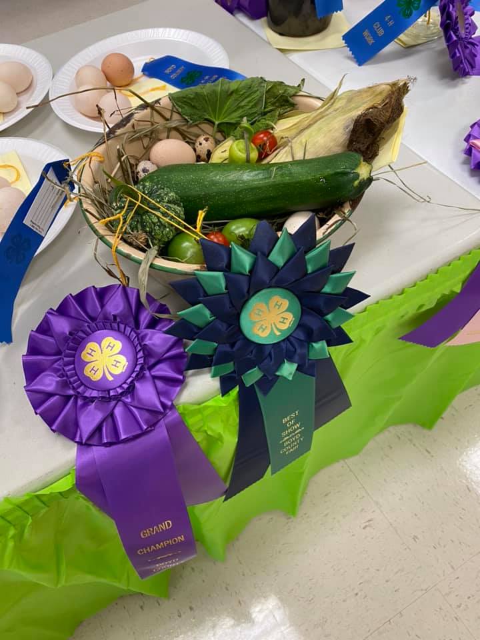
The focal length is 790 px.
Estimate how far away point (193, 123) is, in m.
0.961
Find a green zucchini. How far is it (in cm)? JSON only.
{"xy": [264, 186], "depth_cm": 85.2}
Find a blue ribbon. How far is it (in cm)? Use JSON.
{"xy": [186, 73], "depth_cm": 114.0}
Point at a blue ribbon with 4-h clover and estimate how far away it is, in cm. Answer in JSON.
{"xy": [271, 340], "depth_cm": 80.4}
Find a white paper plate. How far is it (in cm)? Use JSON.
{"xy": [138, 56], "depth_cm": 120.7}
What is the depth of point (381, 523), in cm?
132.6
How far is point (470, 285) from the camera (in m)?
0.974
